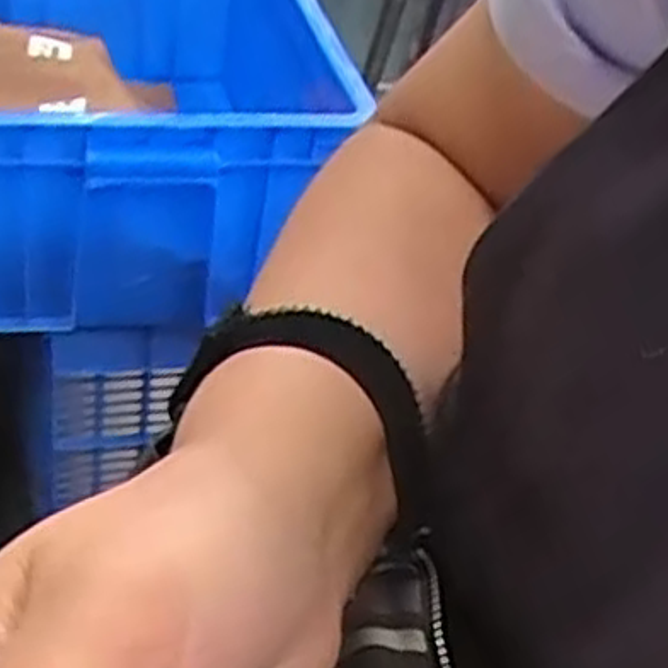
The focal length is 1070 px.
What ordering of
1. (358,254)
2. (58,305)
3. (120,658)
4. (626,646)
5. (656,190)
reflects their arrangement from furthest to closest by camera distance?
(58,305) → (358,254) → (656,190) → (626,646) → (120,658)

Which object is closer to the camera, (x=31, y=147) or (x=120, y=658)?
(x=120, y=658)

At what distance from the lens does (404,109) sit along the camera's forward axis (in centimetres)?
37.9

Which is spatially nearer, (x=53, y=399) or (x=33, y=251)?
(x=33, y=251)

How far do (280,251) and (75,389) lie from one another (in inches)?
29.34

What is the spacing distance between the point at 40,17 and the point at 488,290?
109.3 centimetres

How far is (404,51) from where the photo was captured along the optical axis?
2.259 meters

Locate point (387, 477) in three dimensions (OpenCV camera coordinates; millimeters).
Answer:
(13, 35, 264)

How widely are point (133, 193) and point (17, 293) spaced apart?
0.146m

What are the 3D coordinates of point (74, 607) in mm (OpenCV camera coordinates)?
(-41, 43, 161)

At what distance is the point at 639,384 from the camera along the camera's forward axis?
0.195 meters

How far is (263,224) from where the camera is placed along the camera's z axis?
35.99 inches

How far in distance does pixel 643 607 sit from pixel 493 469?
5.2 centimetres

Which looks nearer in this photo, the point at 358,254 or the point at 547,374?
the point at 547,374

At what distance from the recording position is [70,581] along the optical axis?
16.5 centimetres

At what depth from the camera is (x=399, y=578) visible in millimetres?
281

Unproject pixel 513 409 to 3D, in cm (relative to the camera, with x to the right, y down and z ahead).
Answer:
(3.6, 1.6, 22.1)

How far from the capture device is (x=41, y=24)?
4.017ft

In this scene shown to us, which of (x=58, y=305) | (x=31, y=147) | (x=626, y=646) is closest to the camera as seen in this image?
(x=626, y=646)

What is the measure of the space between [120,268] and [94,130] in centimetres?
13.7

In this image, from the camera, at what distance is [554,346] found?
0.210 m

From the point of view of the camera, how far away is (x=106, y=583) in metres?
0.164
